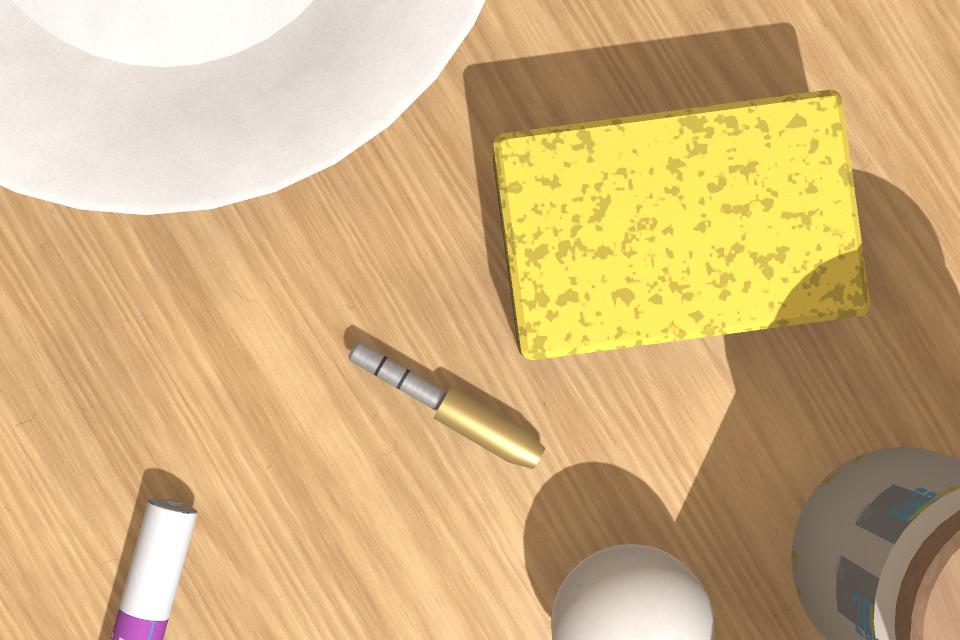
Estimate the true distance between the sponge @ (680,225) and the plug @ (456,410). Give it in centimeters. approximately 8.2 cm
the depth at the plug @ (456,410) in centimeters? approximately 38.2 cm
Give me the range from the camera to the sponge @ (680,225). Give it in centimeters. approximately 36.2 cm
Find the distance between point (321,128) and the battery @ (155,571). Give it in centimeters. approximately 13.2 cm
